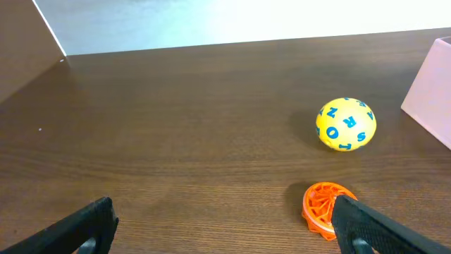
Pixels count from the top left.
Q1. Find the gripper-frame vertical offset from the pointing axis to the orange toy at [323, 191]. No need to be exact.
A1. Down by 8 centimetres

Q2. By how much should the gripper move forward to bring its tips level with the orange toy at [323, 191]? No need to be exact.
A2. 11 centimetres

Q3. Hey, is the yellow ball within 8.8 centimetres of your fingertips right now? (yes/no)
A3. No

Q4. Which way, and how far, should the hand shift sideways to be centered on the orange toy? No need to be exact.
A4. Right by 10 centimetres

